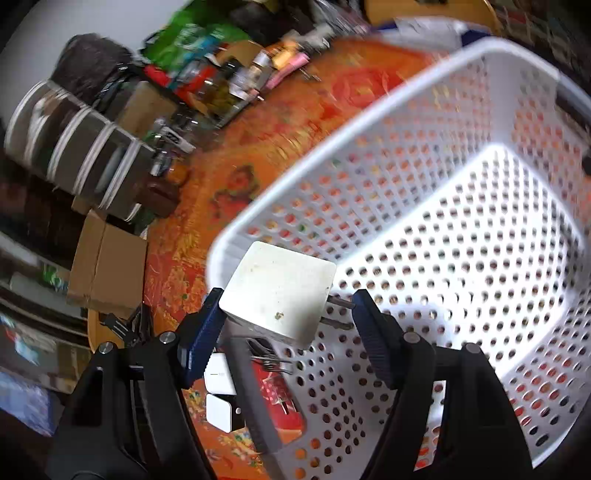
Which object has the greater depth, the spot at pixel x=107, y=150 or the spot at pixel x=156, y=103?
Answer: The spot at pixel x=156, y=103.
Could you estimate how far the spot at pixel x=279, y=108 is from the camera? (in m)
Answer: About 0.434 m.
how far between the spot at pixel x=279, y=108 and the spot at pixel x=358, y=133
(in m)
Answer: About 0.368 m.
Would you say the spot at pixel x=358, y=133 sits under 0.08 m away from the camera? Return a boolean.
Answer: False
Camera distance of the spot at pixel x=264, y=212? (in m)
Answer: About 0.159 m.
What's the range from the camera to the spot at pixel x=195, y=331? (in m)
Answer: About 0.079 m.
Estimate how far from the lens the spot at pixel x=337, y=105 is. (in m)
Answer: About 0.337 m.
